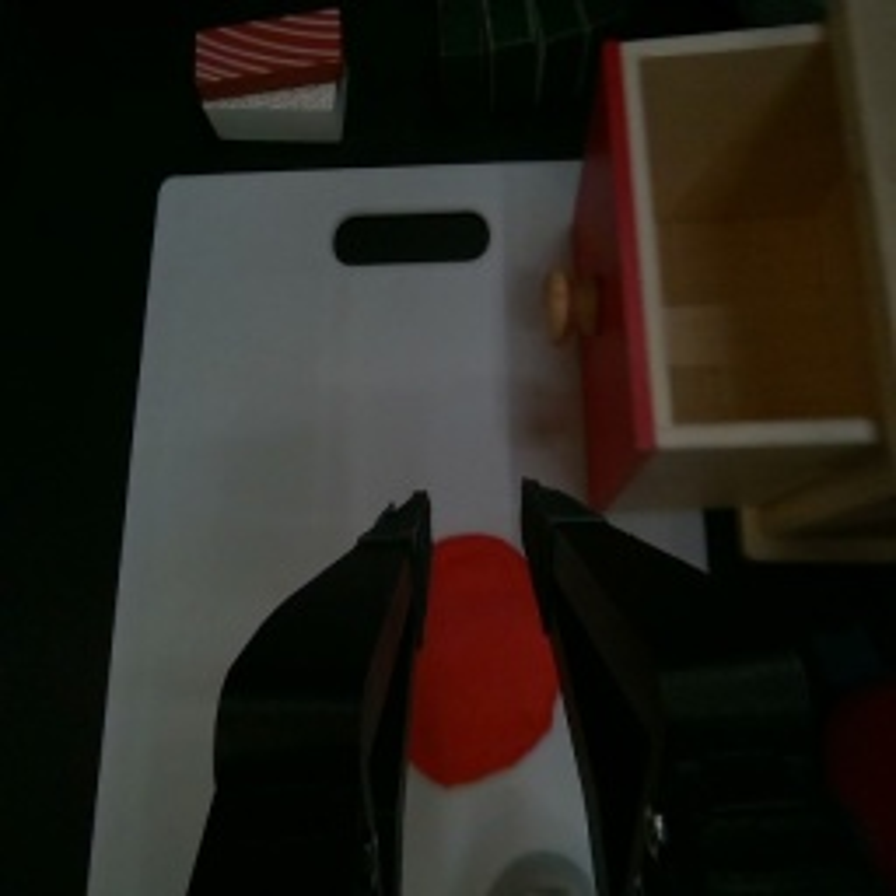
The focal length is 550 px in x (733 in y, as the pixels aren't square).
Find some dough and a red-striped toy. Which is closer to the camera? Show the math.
Dough: pixel (488, 691), depth: about 23.9 cm
Red-striped toy: pixel (274, 50), depth: about 29.4 cm
Compare the depths: 23.9 < 29.4
Closer to the camera: dough
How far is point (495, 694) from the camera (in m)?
0.239
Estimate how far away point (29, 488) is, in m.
0.281
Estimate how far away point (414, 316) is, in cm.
28.6
